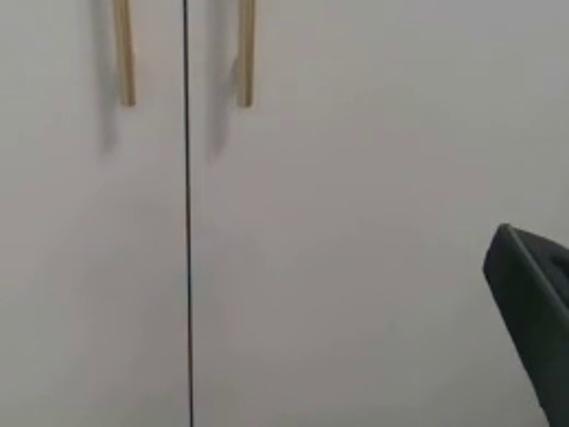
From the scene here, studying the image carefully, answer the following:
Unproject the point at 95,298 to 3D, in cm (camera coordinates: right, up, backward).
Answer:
(-15.6, -7.0, -57.7)

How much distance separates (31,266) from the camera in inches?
21.83

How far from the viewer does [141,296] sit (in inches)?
22.83

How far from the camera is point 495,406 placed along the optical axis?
0.675m

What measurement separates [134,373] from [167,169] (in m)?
0.204

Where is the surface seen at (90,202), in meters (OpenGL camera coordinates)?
(-0.146, 0.009, -0.533)

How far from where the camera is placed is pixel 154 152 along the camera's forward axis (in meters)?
0.518

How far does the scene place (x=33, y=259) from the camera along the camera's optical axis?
1.809ft

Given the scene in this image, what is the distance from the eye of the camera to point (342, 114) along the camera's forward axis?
51.9 cm

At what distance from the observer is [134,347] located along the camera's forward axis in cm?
60.6

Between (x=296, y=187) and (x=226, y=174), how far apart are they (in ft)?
0.175

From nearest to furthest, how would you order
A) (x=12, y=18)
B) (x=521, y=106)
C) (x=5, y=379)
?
(x=12, y=18) → (x=521, y=106) → (x=5, y=379)

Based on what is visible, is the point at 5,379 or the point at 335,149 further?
the point at 5,379

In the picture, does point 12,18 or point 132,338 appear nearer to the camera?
point 12,18

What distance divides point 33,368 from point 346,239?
29.6 centimetres

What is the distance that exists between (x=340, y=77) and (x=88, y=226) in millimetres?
215

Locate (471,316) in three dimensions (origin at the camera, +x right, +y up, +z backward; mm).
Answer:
(154, -87, -620)

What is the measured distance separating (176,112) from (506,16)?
223 mm

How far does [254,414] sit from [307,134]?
28.1 cm

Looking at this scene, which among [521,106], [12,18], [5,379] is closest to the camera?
[12,18]

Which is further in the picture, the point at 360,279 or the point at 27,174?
the point at 360,279

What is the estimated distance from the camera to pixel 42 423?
2.102 feet

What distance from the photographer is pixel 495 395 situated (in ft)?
2.195
